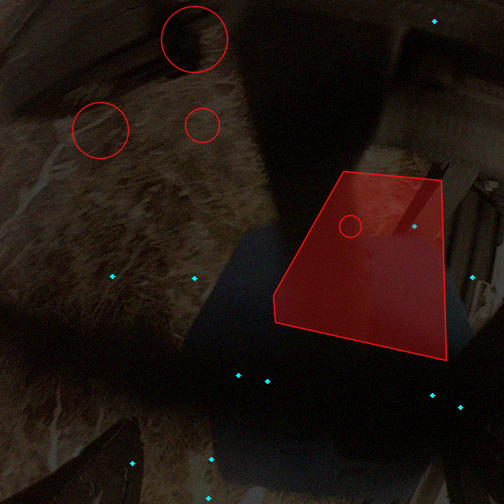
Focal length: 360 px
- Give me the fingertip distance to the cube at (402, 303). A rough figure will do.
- ~2 inches
